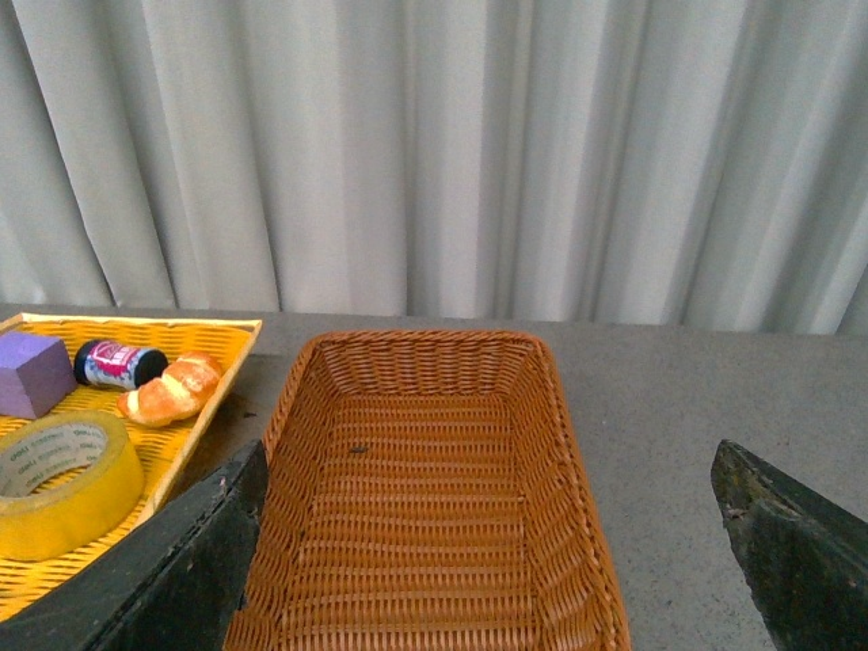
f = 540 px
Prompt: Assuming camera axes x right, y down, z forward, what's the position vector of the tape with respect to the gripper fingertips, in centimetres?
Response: (-28.5, 11.5, 27.9)

